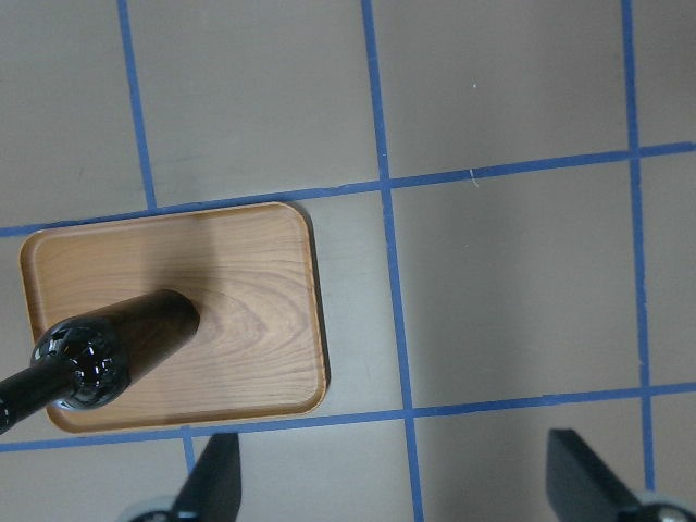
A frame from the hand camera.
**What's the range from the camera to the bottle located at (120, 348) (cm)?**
38.2 centimetres

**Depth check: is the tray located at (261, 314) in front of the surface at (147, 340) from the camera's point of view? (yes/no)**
no

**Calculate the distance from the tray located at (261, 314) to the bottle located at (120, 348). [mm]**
167 millimetres

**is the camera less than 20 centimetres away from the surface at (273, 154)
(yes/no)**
no

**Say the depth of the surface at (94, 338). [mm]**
374 millimetres

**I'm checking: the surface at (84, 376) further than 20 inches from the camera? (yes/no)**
no

